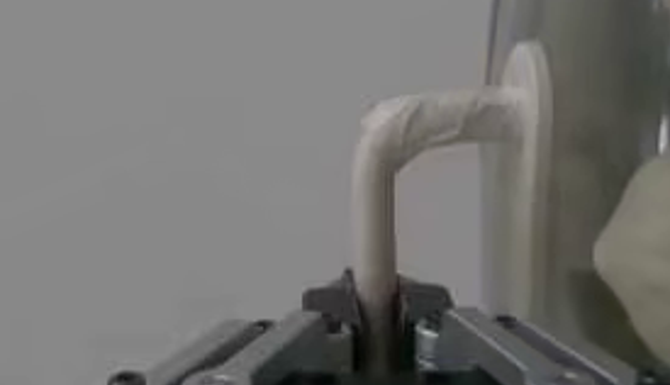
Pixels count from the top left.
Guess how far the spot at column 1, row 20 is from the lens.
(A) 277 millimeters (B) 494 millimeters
B
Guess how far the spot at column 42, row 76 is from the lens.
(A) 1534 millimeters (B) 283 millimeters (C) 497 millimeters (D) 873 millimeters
C
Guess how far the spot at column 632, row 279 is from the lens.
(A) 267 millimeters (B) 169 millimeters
A
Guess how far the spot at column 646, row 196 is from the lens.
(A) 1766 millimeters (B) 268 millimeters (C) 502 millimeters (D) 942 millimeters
B
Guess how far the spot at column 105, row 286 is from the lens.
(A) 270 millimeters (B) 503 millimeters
B
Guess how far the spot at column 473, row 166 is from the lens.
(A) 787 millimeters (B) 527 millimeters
B
